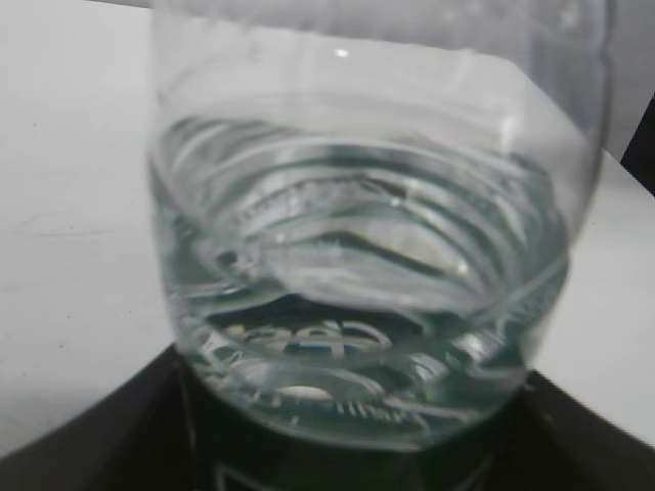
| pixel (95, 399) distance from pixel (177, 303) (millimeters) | 42 |
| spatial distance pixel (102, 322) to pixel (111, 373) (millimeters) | 21 |
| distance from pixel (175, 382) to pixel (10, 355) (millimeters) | 81 |
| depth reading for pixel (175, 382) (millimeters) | 91 |
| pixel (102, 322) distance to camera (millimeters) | 157 |
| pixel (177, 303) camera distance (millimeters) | 169 |
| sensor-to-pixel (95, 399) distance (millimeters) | 135 |
